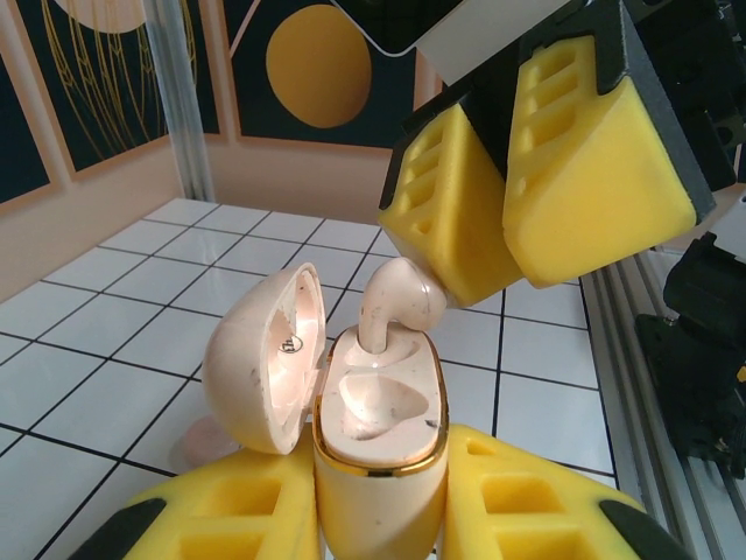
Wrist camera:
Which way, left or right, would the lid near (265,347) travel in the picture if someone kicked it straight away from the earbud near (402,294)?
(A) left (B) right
(A) left
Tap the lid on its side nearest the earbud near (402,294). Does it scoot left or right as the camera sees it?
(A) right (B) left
(B) left
